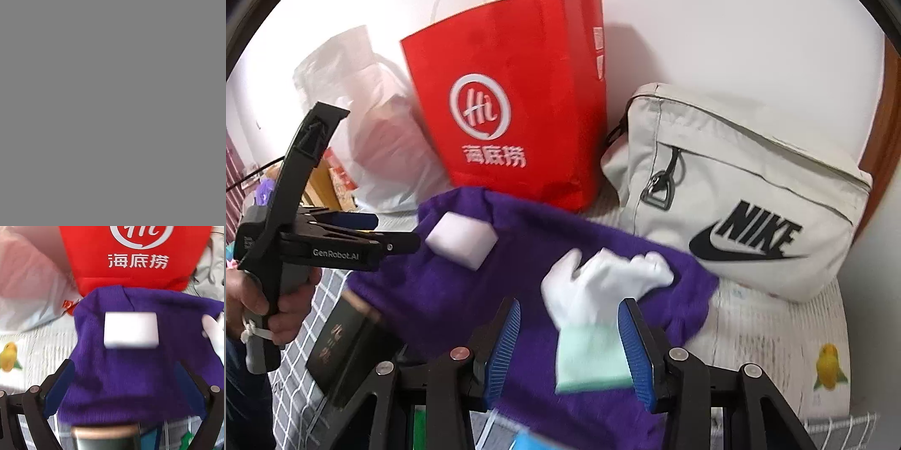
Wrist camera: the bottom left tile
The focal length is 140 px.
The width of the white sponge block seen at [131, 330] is 5.6 cm.
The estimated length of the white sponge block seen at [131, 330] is 8.1 cm.
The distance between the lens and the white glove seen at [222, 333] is 19.1 cm.
